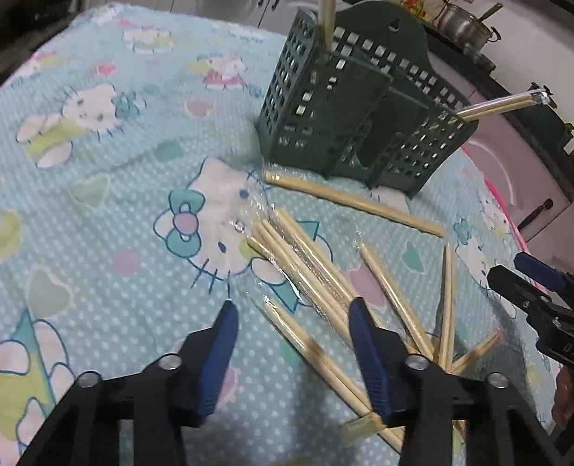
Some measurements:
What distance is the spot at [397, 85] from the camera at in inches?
Its depth is about 8.8 inches.

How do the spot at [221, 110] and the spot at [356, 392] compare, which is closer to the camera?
The spot at [356, 392] is in front.

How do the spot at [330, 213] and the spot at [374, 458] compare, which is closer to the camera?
Should be the spot at [374, 458].

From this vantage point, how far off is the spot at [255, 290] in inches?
6.2 inches.

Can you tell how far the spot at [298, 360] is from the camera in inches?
Maybe 5.5 inches.

